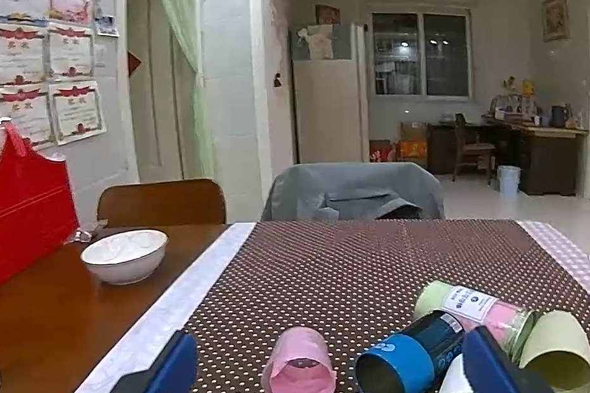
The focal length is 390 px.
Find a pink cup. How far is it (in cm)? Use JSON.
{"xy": [299, 370], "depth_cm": 36.4}
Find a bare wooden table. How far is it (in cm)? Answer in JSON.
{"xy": [38, 313], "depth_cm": 52.4}
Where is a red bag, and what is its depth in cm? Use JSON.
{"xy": [0, 218], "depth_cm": 63.0}
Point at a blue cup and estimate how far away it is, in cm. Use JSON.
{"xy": [404, 363], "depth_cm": 33.1}
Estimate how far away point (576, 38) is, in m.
3.317
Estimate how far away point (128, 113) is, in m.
1.491
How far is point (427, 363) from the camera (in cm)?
34.2
